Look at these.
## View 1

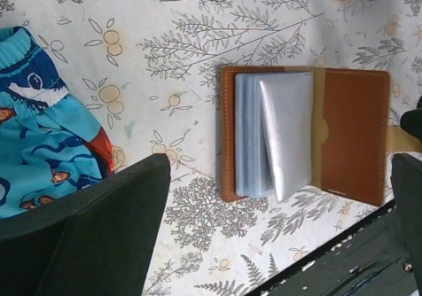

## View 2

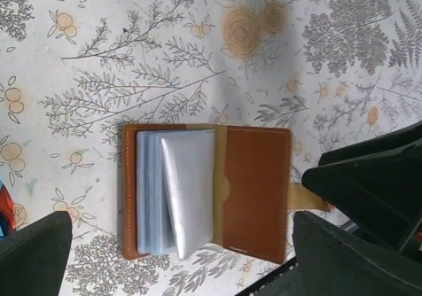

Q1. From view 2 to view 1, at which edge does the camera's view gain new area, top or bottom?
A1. Bottom

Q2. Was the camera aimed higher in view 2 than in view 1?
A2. Yes

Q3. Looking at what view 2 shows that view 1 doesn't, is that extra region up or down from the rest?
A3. Up

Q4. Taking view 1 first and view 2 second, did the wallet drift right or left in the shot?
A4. Left

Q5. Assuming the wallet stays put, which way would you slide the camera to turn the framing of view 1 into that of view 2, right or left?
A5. Right

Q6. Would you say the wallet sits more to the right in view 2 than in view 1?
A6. No

